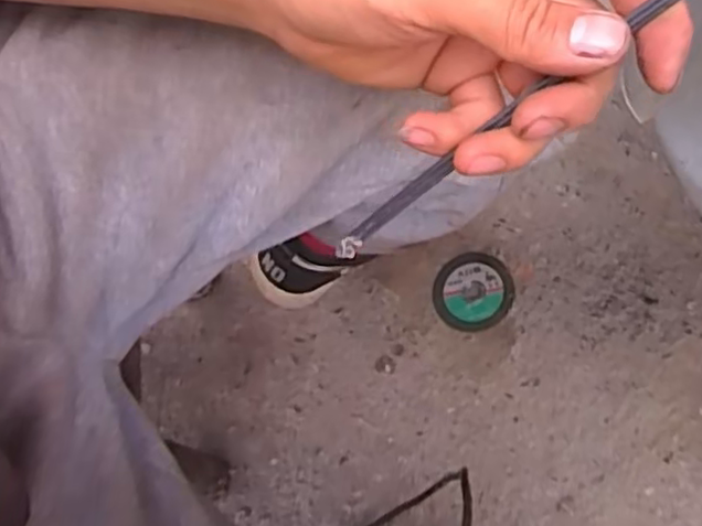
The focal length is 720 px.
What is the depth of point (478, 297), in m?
0.77
